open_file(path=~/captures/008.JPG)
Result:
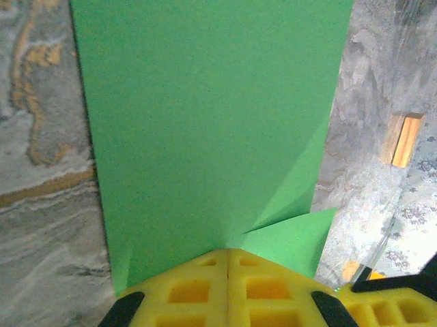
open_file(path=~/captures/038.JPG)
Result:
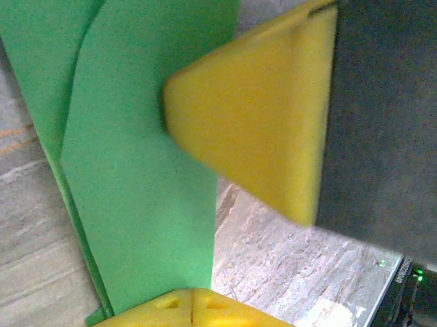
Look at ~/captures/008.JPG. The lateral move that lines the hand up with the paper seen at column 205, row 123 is 0.2 inches left.
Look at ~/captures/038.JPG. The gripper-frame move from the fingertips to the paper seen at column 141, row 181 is 0.5 inches left, 1.6 inches up and 0.0 inches back.
